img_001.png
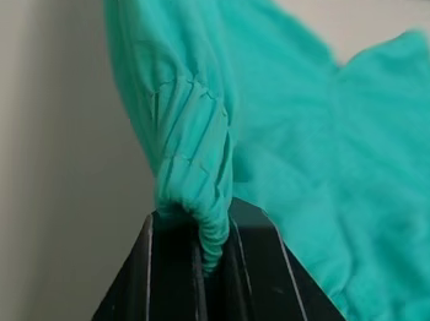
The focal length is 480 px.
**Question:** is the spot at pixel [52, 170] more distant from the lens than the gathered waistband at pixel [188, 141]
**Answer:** Yep.

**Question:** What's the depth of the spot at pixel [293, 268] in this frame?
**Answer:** 69mm.

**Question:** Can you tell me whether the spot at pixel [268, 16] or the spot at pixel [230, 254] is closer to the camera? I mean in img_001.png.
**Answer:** The spot at pixel [230, 254].

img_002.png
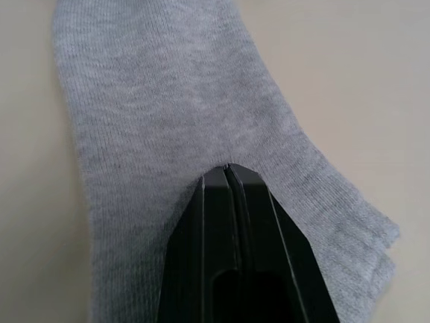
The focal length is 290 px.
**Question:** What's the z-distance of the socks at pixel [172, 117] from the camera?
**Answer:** 99mm.

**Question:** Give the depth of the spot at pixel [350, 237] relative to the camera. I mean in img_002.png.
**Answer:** 91mm.

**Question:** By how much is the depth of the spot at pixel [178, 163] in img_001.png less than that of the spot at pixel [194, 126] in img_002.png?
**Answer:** 23mm.

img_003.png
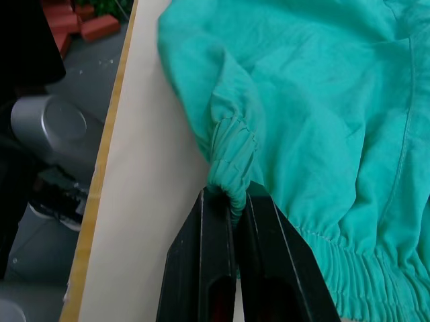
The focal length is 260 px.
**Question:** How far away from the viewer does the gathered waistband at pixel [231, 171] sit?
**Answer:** 75mm.

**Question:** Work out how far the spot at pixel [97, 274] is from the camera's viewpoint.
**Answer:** 131mm.

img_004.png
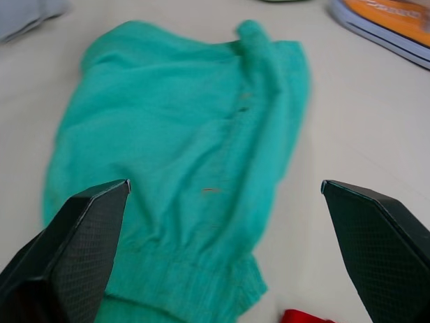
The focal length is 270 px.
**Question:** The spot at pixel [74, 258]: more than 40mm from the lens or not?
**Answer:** Yep.

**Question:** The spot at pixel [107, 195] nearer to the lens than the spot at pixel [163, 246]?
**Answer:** Yep.

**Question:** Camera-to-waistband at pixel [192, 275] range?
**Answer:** 150mm.

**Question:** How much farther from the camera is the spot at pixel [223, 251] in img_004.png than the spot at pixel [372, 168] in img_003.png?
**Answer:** 37mm.

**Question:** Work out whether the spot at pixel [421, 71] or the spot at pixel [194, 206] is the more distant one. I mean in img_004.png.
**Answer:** The spot at pixel [421, 71].

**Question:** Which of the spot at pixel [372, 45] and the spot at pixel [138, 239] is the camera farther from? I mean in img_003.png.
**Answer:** The spot at pixel [372, 45].

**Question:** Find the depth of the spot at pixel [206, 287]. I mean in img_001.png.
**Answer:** 69mm.

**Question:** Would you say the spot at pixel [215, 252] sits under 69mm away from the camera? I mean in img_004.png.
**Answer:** Nope.

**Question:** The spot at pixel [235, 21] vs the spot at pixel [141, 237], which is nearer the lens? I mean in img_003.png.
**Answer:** The spot at pixel [141, 237].

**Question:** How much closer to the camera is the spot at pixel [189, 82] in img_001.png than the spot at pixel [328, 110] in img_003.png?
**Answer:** 38mm.

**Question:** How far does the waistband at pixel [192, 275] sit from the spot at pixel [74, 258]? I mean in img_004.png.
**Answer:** 98mm.

